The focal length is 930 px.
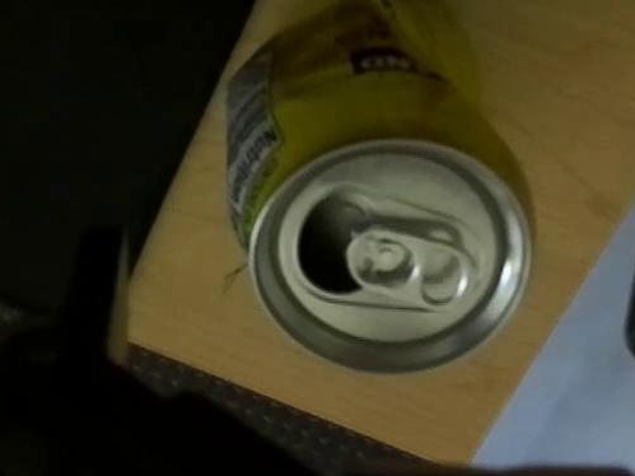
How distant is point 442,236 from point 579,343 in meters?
0.935

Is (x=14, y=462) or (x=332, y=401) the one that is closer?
(x=14, y=462)

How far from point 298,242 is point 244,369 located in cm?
16.8

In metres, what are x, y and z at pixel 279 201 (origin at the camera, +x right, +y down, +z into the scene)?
(-0.008, -0.007, 0.182)

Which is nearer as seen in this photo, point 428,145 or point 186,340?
point 428,145

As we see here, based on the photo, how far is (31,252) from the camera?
0.323m

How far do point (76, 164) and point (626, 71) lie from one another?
178 mm

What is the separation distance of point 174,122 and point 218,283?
0.204 ft

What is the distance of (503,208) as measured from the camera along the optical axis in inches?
7.35

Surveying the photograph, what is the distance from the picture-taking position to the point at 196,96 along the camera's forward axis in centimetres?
29.7

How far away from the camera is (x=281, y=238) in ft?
0.613

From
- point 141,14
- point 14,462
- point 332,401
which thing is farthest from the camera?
point 332,401

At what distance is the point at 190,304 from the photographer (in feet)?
1.098

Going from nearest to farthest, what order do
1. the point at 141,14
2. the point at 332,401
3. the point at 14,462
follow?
the point at 14,462
the point at 141,14
the point at 332,401

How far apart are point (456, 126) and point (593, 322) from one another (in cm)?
92.6

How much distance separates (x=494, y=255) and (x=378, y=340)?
2.9cm

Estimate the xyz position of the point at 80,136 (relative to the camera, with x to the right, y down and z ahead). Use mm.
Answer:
(-79, -33, 303)

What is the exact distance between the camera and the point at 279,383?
1.149 ft

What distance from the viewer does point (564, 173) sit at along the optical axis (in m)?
0.311

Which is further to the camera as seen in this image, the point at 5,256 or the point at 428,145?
the point at 5,256

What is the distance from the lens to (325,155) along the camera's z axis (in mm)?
176

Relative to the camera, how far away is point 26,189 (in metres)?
0.312

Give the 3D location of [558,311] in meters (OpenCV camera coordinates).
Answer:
(0.081, 0.024, 0.335)
